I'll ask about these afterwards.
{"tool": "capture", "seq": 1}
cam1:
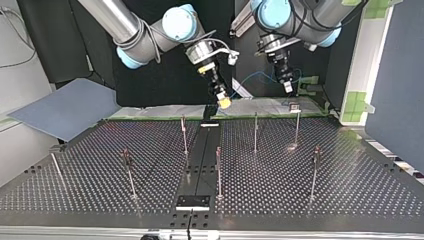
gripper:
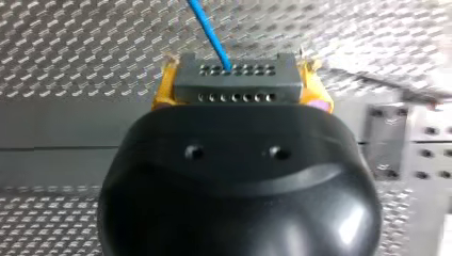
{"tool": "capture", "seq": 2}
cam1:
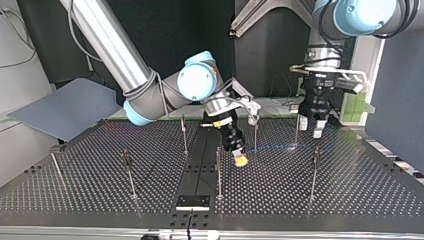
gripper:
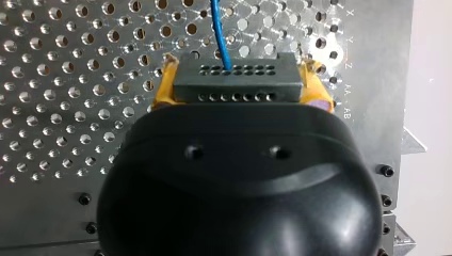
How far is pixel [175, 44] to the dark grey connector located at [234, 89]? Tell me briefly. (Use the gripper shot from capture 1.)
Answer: Estimated: 28.4 cm.
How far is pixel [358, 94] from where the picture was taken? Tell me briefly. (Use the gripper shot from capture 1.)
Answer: Roughly 39.3 cm from the viewpoint.
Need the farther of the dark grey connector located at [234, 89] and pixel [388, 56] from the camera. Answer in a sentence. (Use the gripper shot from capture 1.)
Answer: The farther one is pixel [388, 56].
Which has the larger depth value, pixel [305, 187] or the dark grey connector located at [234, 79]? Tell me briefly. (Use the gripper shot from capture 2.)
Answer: Farther: the dark grey connector located at [234, 79]
